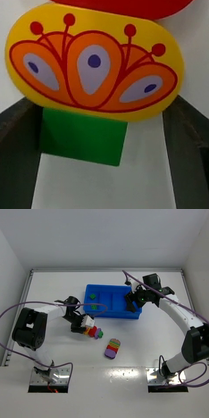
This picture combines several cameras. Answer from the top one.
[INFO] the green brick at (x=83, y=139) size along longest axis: 30 mm
